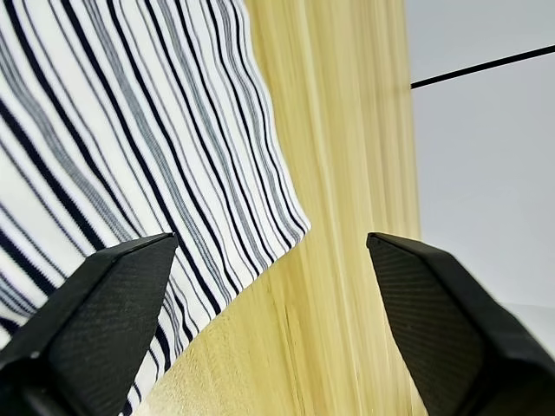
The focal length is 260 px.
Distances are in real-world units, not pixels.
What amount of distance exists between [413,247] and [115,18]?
5.53 inches

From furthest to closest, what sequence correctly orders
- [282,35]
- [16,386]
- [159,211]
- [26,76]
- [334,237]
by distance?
[334,237] > [282,35] > [159,211] > [26,76] > [16,386]

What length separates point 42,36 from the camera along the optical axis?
0.277 ft

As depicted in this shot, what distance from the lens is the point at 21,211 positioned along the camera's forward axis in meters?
0.079

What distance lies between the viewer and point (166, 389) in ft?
0.382

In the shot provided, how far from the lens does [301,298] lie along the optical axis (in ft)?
0.697

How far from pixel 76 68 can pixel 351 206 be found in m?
0.269

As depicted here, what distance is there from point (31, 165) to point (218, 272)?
8.8 cm

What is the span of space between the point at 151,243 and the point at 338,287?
22.5 cm

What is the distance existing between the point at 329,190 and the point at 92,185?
0.207 metres

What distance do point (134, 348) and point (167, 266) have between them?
0.029 metres

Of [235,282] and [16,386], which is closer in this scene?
[16,386]

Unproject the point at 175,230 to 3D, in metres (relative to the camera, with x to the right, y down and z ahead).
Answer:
(-0.047, 0.004, 0.124)

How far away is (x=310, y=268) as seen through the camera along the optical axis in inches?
8.89

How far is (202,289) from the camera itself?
0.134 meters

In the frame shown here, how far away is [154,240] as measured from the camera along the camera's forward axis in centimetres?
8.5

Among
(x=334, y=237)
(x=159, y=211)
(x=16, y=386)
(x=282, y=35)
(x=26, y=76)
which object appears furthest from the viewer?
(x=334, y=237)

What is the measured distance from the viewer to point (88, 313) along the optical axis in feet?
0.178

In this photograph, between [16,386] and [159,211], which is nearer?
[16,386]

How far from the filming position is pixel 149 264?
8.0 centimetres

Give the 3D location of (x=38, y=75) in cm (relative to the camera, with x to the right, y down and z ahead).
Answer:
(-7.7, -4.8, 8.4)

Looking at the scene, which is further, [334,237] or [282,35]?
[334,237]

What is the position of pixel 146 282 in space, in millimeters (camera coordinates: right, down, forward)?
(-38, 18, 78)
